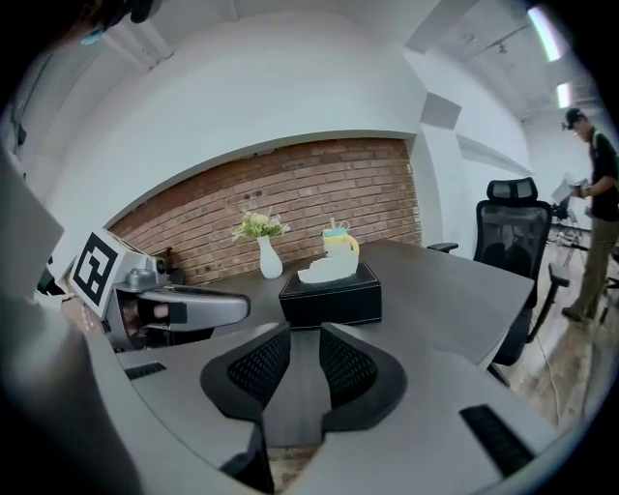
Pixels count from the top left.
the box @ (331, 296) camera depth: 27.1 cm
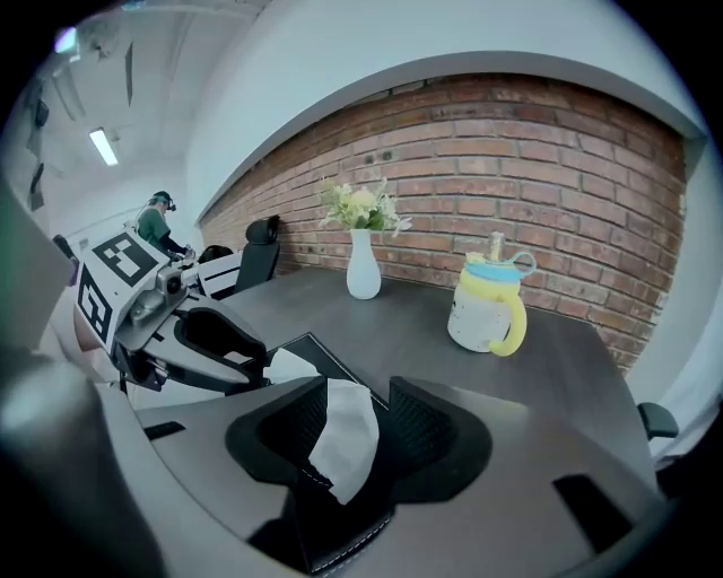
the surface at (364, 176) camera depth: 55.6 cm
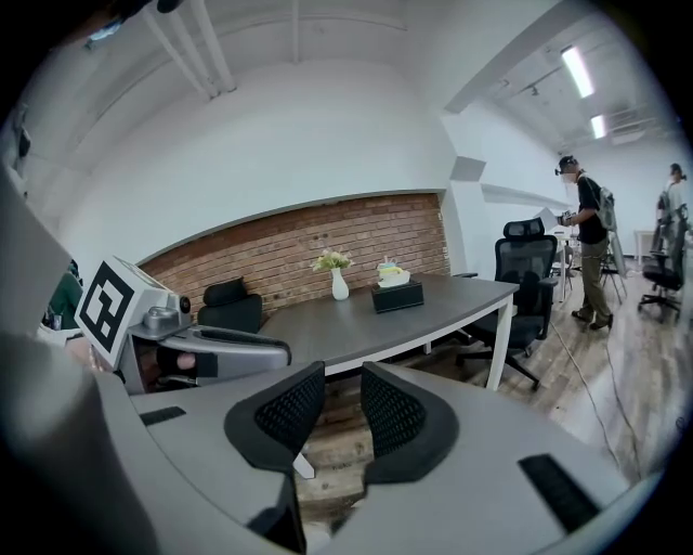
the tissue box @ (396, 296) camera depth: 64.4 cm
